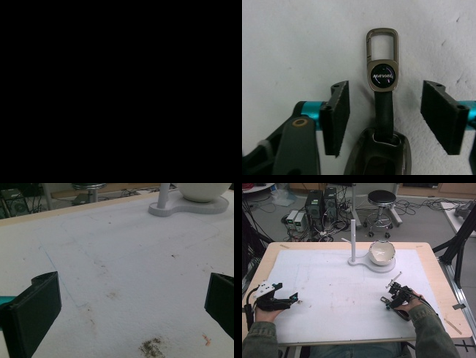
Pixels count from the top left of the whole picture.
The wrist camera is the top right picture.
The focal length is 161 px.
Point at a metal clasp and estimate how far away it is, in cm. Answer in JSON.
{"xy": [382, 41], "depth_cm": 11.0}
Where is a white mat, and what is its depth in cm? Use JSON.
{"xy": [268, 43], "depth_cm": 11.3}
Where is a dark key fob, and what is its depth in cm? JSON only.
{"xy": [379, 156], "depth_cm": 9.2}
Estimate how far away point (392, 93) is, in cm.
10.4
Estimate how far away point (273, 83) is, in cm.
11.3
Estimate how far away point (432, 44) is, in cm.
11.0
